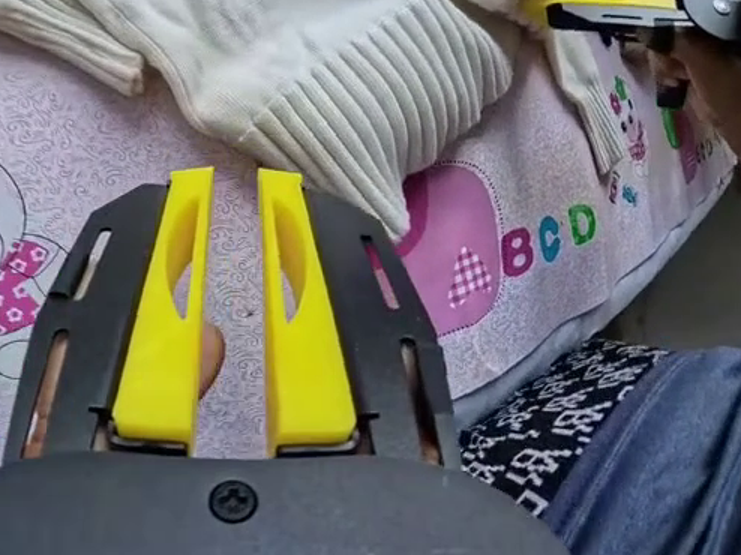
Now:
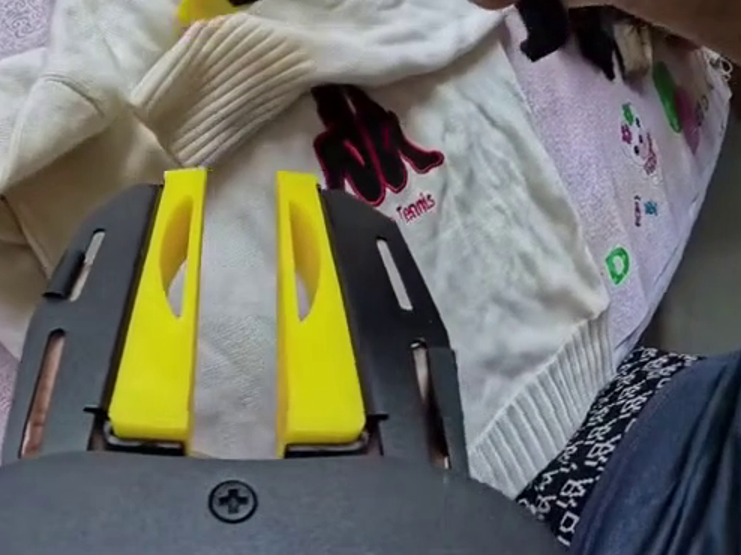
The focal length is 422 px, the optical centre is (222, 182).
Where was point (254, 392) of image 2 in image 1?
[111, 138]
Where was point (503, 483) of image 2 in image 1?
hidden
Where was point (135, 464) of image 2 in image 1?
on the gripper
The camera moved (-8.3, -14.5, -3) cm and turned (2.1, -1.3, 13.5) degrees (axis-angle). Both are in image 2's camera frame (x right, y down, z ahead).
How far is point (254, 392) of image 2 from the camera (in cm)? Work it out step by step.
In image 1: (111, 138)
Lens distortion: too large to triangulate
Depth ≈ 26.9 cm
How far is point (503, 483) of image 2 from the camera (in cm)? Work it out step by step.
In image 1: hidden, so can't triangulate
Depth ≈ 28.3 cm
